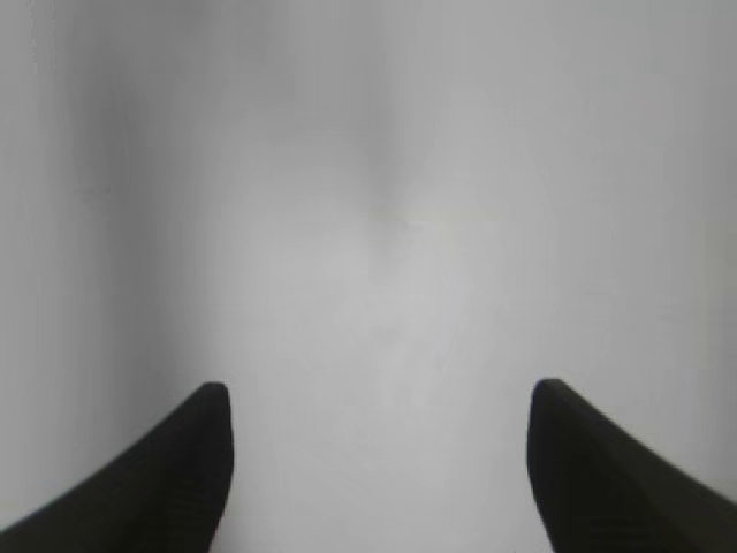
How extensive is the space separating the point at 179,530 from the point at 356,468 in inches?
9.03

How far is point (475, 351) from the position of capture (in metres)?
0.298

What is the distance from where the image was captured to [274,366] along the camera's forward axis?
293 mm

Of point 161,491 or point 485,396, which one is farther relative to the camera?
point 485,396

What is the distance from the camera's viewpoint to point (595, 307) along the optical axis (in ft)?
0.970

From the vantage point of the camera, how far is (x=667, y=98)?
273 millimetres

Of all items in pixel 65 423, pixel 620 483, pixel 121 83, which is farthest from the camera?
pixel 65 423

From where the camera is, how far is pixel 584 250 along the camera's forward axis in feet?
0.945

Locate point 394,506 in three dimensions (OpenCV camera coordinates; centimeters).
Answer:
(1.4, 13.8, 31.6)

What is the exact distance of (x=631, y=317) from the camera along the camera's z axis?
29.8 centimetres

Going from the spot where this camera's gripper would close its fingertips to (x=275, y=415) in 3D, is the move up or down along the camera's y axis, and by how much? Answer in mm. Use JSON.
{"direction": "down", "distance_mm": 48}

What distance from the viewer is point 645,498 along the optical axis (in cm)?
7.7

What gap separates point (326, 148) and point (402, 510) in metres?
0.202

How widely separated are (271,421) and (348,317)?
7.0 cm

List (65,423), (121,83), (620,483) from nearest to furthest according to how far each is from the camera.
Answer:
1. (620,483)
2. (121,83)
3. (65,423)

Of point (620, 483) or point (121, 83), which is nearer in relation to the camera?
point (620, 483)

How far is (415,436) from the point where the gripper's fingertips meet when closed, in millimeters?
198

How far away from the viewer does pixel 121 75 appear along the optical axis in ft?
0.839

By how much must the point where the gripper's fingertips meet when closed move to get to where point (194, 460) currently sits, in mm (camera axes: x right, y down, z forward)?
(-33, -1, -22)

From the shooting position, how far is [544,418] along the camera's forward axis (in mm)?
110

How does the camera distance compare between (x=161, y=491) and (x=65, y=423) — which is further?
(x=65, y=423)

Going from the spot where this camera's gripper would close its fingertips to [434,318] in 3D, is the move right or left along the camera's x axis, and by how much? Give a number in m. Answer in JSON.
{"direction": "right", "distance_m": 0.031}

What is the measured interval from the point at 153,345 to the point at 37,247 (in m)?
0.071

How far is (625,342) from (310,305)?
0.167 metres

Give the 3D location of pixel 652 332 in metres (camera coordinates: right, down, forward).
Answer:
(0.150, 0.039, 0.301)

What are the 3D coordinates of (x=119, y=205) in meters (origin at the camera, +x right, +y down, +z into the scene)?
(-0.118, -0.025, 0.269)

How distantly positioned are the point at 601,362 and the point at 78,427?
275 mm
